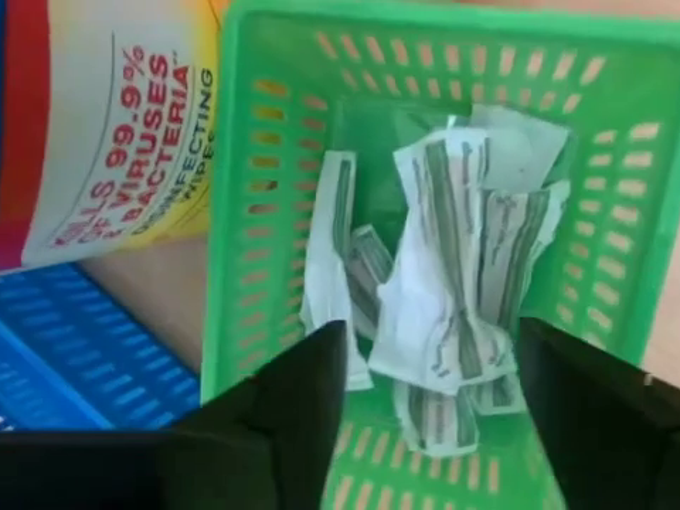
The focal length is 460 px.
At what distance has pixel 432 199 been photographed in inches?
5.93

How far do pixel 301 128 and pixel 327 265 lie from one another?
49mm

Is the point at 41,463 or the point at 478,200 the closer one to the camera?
the point at 41,463

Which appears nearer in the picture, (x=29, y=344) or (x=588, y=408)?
(x=588, y=408)

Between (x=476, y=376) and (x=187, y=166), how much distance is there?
0.115 meters

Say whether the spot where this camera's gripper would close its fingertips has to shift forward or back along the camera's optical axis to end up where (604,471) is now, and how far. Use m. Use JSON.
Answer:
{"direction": "back", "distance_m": 0.040}

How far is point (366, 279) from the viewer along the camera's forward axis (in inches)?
6.86

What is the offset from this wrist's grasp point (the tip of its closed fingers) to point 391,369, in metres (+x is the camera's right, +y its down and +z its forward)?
(-0.002, 0.023, 0.060)

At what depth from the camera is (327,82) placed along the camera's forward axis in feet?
0.511

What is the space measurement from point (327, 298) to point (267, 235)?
0.033m

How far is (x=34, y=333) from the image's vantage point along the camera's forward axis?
6.72 inches

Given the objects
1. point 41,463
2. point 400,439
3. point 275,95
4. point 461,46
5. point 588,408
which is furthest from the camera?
point 400,439

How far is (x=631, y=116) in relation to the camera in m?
0.115

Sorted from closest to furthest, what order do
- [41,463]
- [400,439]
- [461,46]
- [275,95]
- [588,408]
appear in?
[41,463]
[588,408]
[461,46]
[275,95]
[400,439]

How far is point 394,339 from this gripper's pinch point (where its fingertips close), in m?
0.058

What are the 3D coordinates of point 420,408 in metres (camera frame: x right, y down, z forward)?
(0.031, 0.060, 0.174)

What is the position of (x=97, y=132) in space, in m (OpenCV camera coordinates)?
(-0.047, -0.024, 0.095)

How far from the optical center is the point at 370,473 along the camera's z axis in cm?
19.5

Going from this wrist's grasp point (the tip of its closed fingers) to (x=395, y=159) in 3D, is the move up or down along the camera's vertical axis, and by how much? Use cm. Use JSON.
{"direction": "up", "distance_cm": 5.1}

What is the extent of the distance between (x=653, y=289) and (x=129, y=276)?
210 millimetres

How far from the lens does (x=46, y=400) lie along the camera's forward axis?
0.790 feet

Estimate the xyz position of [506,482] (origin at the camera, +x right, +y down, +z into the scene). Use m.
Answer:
(0.067, 0.091, 0.176)

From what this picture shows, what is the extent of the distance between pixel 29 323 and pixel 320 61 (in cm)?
13.8

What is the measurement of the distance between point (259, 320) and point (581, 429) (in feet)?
0.375

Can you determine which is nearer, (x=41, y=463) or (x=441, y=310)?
(x=41, y=463)

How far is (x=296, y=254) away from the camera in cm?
17.6

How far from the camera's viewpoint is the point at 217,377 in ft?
0.495
